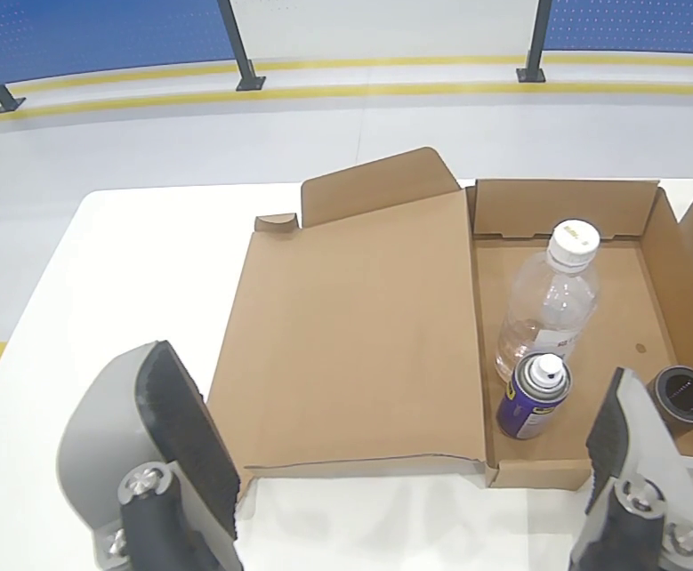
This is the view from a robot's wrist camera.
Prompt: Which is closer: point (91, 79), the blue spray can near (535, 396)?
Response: the blue spray can near (535, 396)

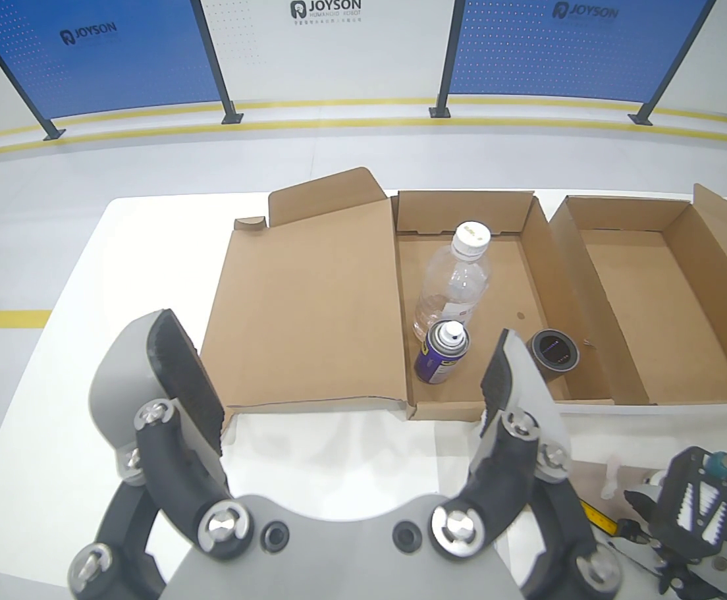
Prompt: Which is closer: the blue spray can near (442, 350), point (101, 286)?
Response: the blue spray can near (442, 350)

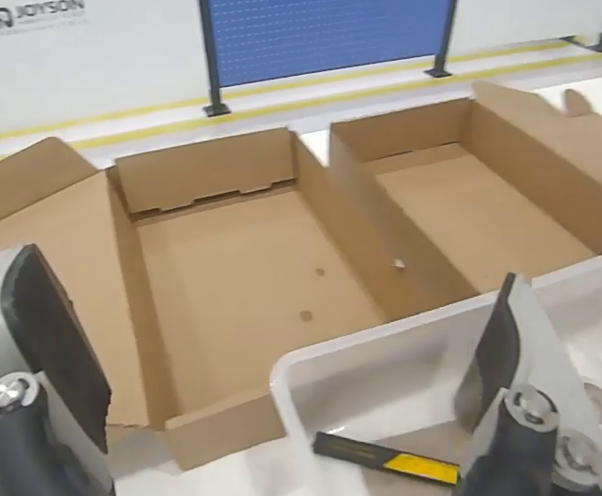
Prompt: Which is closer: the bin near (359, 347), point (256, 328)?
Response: the bin near (359, 347)

